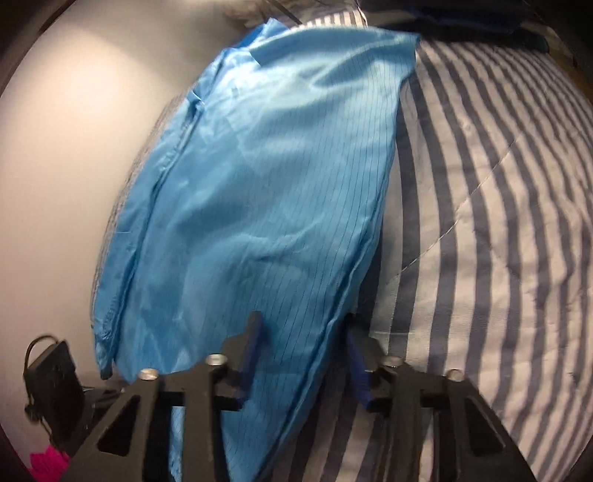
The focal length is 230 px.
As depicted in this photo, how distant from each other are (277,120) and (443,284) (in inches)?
6.62

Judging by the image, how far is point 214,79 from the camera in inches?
13.98

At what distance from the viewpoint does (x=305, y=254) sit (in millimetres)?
113

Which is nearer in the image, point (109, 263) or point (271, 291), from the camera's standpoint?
point (271, 291)

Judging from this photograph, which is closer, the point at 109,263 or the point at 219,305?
the point at 219,305

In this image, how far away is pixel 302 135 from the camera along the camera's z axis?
0.478 feet

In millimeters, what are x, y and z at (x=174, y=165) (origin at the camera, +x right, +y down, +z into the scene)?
(-168, -121, 270)

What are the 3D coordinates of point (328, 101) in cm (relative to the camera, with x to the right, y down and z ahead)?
(2.5, -11.6, 14.6)

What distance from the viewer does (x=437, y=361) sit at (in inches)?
3.45

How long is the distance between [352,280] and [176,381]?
3.40 inches

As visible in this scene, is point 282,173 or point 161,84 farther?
point 161,84

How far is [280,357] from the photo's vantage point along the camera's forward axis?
0.103m

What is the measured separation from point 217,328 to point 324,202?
0.317ft

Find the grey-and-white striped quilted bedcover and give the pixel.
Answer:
(500,223)

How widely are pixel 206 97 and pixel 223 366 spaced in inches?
17.29

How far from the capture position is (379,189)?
0.108 m

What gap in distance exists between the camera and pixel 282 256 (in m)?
0.119

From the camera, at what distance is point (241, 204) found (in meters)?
0.156
